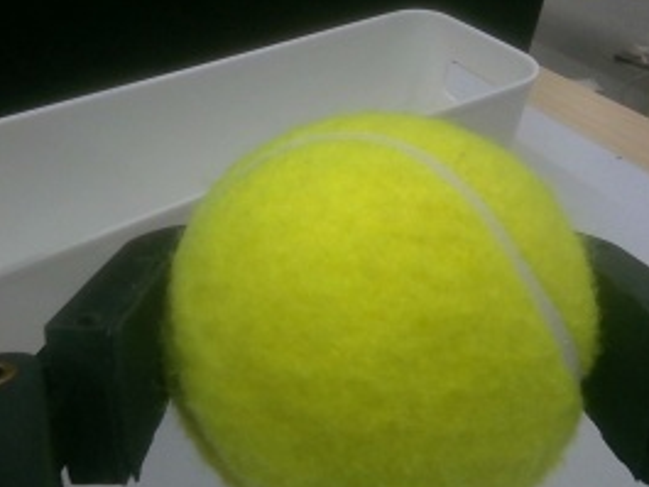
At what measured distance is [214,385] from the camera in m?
0.074

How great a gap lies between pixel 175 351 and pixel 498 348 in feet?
0.148

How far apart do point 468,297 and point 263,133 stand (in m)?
0.239

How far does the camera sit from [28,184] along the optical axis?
238 mm

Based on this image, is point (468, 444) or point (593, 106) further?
point (593, 106)

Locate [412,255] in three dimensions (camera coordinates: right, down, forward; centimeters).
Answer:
(1.1, 0.2, 6.8)

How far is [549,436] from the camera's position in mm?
75

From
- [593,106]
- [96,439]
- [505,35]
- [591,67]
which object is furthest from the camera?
[591,67]

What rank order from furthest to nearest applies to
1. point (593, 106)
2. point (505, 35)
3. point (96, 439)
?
point (505, 35) > point (593, 106) > point (96, 439)

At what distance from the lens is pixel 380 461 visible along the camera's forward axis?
0.070 meters

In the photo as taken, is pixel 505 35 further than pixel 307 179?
Yes

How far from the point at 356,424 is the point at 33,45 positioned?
107.6 centimetres

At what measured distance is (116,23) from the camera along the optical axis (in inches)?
38.19

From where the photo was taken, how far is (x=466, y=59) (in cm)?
28.8

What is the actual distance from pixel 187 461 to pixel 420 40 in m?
0.250

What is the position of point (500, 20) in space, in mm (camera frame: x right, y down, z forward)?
(440, -557, 1308)

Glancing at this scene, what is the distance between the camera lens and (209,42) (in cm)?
108.6

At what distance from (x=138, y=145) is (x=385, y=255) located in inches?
8.57

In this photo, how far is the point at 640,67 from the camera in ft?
6.141

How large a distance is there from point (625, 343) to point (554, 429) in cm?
1.6

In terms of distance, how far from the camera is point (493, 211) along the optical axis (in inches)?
2.82

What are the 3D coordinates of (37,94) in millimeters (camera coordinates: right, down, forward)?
(-543, -284, 985)

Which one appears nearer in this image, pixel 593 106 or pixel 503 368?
pixel 503 368
